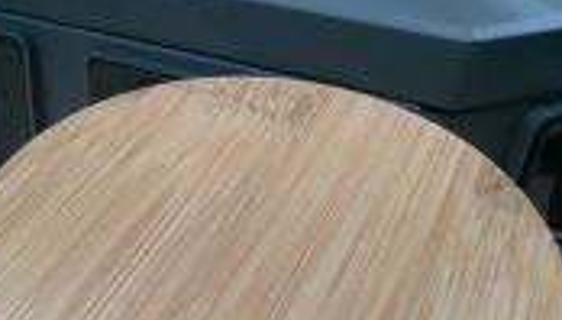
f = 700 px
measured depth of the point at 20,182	0.070 metres
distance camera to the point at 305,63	0.206 metres
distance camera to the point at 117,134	0.078 metres
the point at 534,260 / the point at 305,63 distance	0.142 metres
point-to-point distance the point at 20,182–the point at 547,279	0.052 metres
